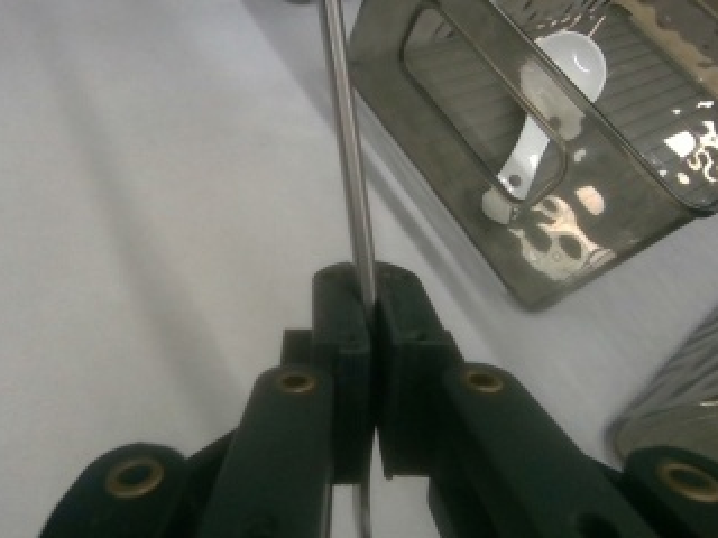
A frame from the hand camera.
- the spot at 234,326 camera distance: 16 cm
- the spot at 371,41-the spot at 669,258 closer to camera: The spot at 371,41
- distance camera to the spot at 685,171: 29 cm
